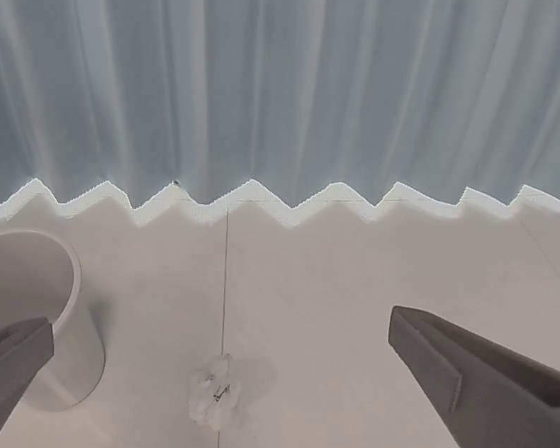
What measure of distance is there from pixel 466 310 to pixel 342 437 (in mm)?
354

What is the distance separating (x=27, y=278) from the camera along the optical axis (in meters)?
0.531

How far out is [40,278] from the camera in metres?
0.541

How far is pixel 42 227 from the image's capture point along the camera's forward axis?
2.562 feet

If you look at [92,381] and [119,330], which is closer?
[92,381]

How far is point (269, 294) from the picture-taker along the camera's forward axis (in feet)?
2.408

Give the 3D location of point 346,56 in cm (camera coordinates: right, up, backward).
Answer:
(13.4, 31.0, -64.7)

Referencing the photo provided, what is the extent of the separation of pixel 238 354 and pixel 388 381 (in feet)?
0.860

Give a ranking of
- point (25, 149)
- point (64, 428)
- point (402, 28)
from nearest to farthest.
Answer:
point (64, 428) → point (402, 28) → point (25, 149)

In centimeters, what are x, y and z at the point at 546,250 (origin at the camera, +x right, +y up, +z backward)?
(65.8, -9.2, -83.0)

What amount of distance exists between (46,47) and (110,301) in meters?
0.529

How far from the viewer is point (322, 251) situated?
814 millimetres

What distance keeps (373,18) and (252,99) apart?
298mm

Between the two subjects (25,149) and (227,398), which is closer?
(227,398)

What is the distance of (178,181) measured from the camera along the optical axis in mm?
871

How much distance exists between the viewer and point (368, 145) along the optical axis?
31.55 inches

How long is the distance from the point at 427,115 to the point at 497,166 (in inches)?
10.13

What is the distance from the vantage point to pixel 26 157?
2.649 feet

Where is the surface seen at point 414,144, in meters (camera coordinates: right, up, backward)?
(0.312, 0.171, -0.817)

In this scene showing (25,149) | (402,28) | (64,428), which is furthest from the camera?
(25,149)

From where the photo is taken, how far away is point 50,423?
1.663 ft

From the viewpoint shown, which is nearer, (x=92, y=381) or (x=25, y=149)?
(x=92, y=381)

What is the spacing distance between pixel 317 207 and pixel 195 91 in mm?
415
